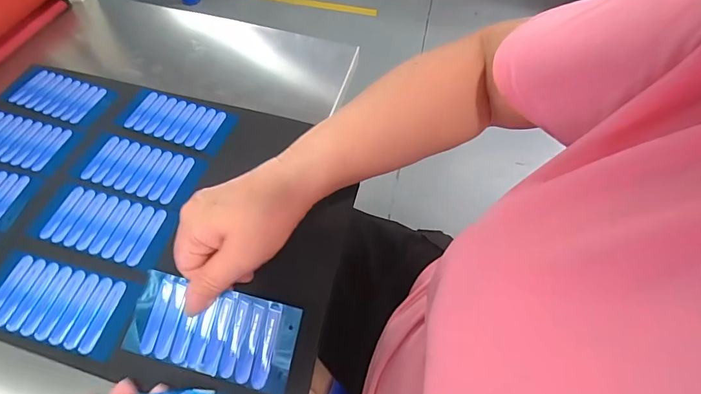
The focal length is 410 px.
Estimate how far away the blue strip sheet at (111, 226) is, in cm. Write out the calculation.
Opposite edges: (42, 227), (153, 261)
True span: about 9.9 cm
Span in pixels = sqrt((153 - 42)^2 + (261 - 227)^2) = 116 px
Distance = focal length * true span / span in pixels = 410 * 9.9 / 116 = 35.0 cm
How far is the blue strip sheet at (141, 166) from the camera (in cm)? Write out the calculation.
Opposite edges: (99, 149), (198, 179)
True span: about 9.7 cm
Span in pixels = sqrt((198 - 99)^2 + (179 - 149)^2) = 103 px
Distance = focal length * true span / span in pixels = 410 * 9.7 / 103 = 38.6 cm
